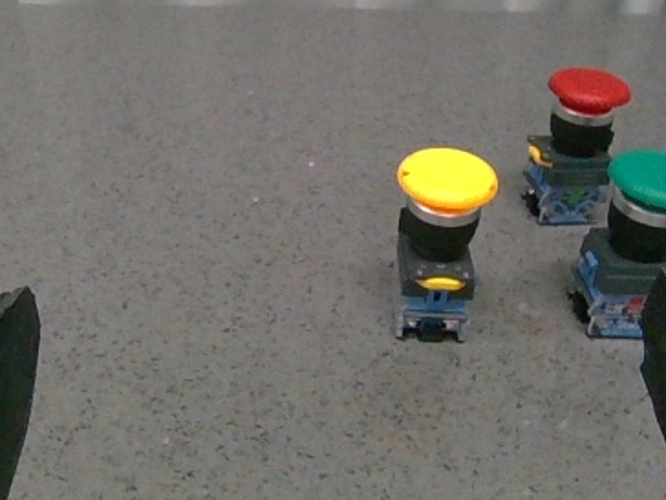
Listing the red button at <588, 90> and the yellow button at <451, 182> by position from left to right, someone accidentally reversed the order. Which ended up last, the red button at <588, 90> or the yellow button at <451, 182>? Format: JSON
Answer: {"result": "the yellow button"}
Someone behind the camera is looking at the red button at <588, 90>. Which way should they turn their head to see the yellow button at <451, 182>, left or right? Format: JSON
Answer: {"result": "left"}
If a printer prints this photo starting from its bottom edge, which of the red button at <588, 90> or the yellow button at <451, 182> gets printed first? Format: JSON
Answer: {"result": "the yellow button"}
